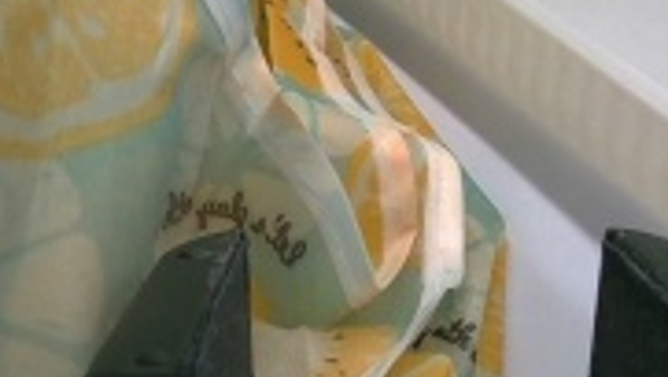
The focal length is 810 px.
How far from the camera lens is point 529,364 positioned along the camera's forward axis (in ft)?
0.521

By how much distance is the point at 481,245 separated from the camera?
0.165 metres

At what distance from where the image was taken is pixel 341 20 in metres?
0.239

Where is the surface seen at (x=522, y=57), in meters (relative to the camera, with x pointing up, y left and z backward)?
(0.029, -0.042, -0.182)

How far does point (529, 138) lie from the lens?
0.195 m

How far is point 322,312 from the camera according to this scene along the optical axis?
130 millimetres

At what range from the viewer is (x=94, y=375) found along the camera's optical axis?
70 mm

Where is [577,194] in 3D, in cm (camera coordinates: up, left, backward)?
(-0.1, -5.6, -18.1)

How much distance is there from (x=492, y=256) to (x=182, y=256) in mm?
88

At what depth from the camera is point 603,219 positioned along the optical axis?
175mm

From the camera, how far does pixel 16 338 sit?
0.279 feet

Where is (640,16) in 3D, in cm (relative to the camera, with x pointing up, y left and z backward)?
(4.4, -7.9, -20.8)

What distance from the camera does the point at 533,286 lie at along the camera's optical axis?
0.556 feet
